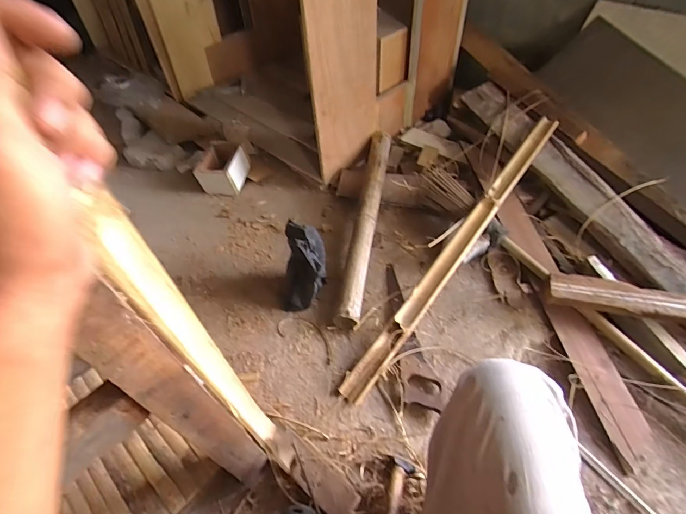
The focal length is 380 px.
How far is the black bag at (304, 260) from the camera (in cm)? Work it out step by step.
Edge pixels: (305, 225), (302, 311)
Real span ≈ 21.3 cm
Apparent span = √((305 - 302)² + (311 - 225)²) = 86 px
Depth = focal length · real span / apparent span = 380 · 21.3 / 86 = 94.1 cm
